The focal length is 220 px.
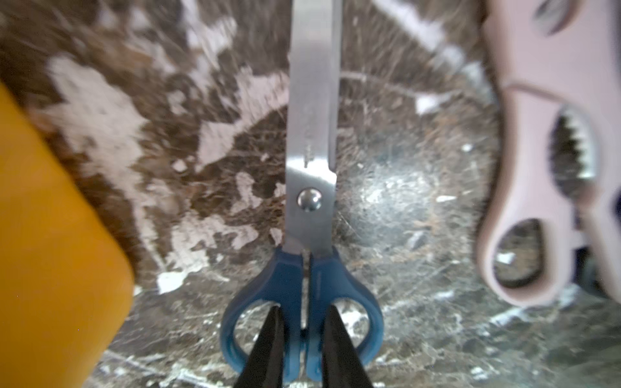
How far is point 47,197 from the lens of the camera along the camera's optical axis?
0.264ft

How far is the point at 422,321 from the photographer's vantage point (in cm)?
12.2

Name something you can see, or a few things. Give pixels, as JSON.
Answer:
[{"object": "blue scissors", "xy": [309, 200]}]

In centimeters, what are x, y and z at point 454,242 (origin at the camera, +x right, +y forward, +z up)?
(6.9, 10.0, -2.1)

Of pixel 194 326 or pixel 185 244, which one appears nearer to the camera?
pixel 185 244

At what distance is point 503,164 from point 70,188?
0.562 ft

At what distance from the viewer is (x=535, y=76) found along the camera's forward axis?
0.07 metres

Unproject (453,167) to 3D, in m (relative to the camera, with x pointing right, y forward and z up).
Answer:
(0.059, 0.086, 0.009)

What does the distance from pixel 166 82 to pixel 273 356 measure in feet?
0.29

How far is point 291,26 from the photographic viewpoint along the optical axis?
0.224 ft

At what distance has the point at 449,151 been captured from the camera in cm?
8.3

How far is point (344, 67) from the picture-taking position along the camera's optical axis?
2.86 inches

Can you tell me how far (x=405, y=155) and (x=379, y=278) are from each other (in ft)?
0.20

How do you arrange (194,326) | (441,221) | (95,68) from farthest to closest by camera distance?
(194,326)
(441,221)
(95,68)

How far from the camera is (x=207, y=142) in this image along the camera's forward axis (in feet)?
0.27

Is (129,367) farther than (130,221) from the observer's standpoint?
Yes

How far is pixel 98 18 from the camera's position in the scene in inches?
2.68

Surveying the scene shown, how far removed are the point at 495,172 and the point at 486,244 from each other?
3.0 cm
